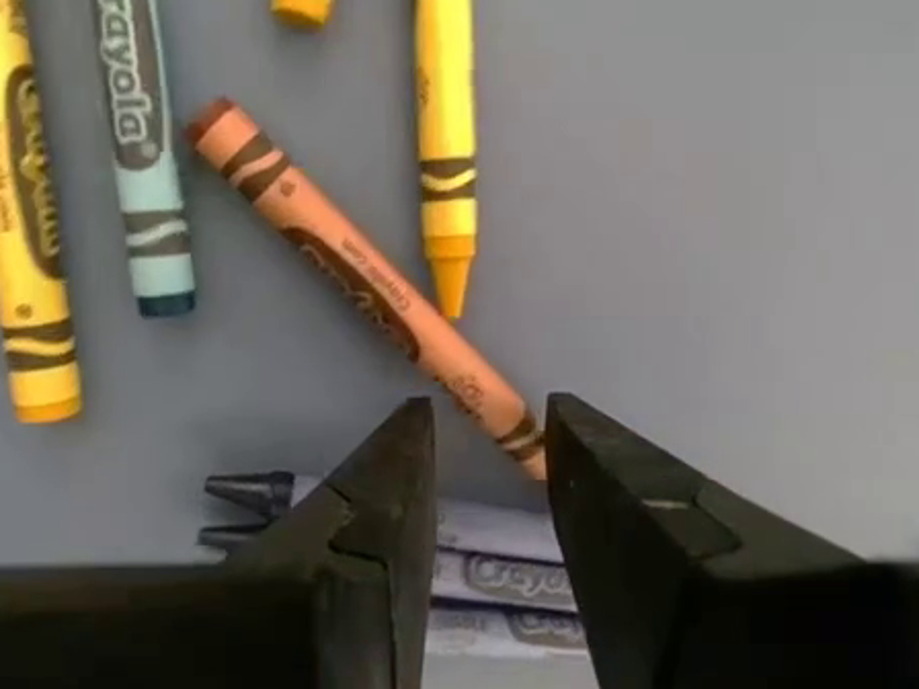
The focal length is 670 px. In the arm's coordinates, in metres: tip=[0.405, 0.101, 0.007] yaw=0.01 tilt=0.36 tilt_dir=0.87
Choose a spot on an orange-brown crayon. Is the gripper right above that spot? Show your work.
Orange-brown crayon: at (362, 273)
Where the gripper would land: (478, 435)
Gap right in the picture ≈ -0.020 m
Gap up in the picture ≈ 0.027 m
Picture right, in the arm's axes = (cos(yaw), sin(yaw)) = (cos(0.01), sin(0.01)) = (1.000, 0.010)
Picture up, in the arm's axes = (-sin(yaw), cos(yaw)) = (-0.010, 1.000)
Move = gap right × picture right + gap up × picture up = -0.020 × (1.000, 0.010) + 0.027 × (-0.010, 1.000) = (-0.020, 0.027) m
New position = tip + move = (0.405, 0.101) + (-0.020, 0.027) = (0.385, 0.128) m
Length of the move = √((-0.020)² + 0.027²) = 0.034 m
Lined up (within 0.02 m)? 0.034 ≥ 0.02, so no
